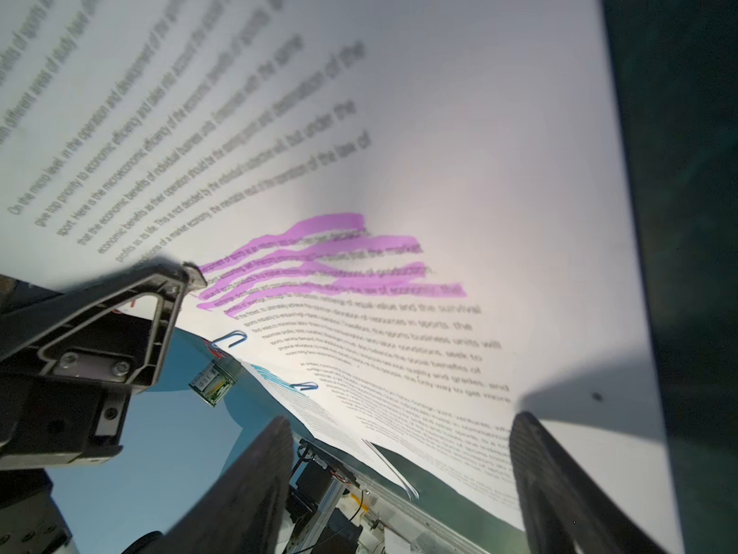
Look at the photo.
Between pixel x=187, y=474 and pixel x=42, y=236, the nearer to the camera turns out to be pixel x=42, y=236.
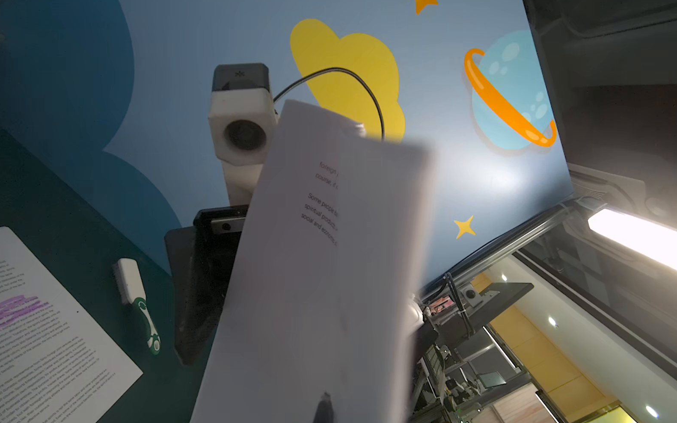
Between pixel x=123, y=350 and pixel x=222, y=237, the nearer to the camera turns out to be pixel x=222, y=237.
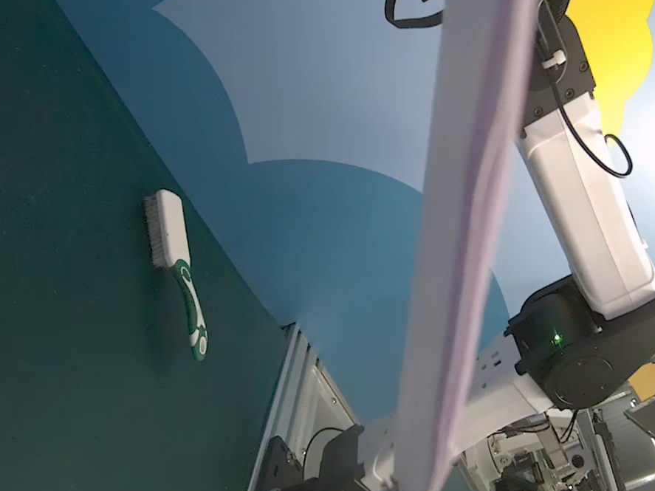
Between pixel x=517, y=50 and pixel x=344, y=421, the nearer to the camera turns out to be pixel x=517, y=50.
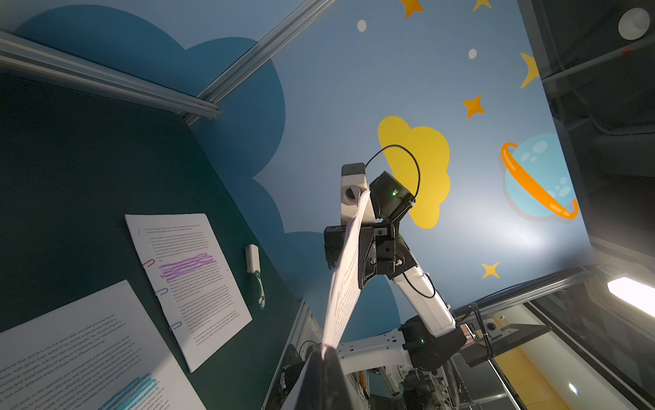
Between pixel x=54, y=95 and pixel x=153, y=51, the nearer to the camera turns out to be pixel x=54, y=95.
